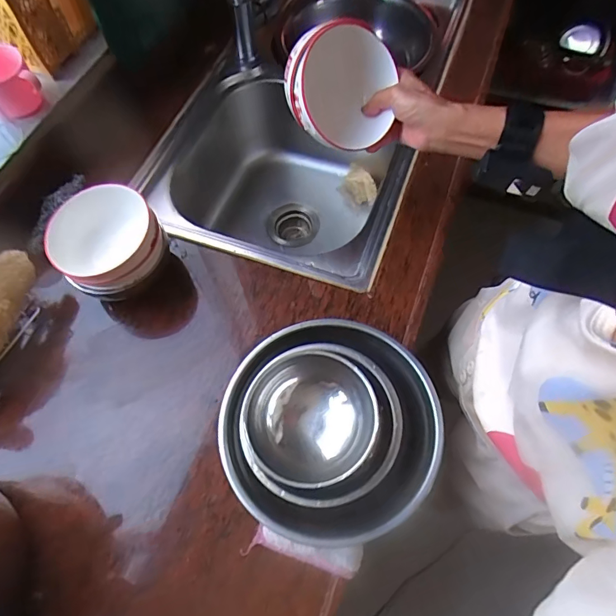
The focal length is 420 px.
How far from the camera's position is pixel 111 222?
570mm

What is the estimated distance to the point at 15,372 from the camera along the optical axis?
55.9 centimetres

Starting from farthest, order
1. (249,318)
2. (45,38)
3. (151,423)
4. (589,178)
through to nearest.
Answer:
(45,38)
(249,318)
(151,423)
(589,178)

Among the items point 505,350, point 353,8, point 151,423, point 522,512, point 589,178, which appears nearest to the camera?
point 589,178

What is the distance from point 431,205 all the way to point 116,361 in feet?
1.63

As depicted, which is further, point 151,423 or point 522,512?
point 151,423

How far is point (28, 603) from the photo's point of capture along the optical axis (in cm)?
45.3

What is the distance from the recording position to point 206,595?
17.24 inches

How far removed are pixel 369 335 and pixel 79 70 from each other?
633mm

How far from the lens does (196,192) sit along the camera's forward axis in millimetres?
840

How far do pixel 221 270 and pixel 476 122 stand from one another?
369 millimetres

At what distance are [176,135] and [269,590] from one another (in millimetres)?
692

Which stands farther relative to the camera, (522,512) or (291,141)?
(291,141)

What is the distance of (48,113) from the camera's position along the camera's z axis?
64.1 cm

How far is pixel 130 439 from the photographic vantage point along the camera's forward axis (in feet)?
1.67

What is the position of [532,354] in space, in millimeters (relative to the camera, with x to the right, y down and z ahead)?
(159, 33, 300)

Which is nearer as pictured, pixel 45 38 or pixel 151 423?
pixel 151 423

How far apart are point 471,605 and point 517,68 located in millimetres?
1319

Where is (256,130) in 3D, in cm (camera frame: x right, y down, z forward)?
(-10.9, -37.5, 89.7)

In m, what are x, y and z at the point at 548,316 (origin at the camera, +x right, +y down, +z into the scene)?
(0.165, 0.006, 0.292)

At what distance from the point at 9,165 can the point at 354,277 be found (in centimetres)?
50.9

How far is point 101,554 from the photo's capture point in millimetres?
462

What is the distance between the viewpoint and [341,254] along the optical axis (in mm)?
642
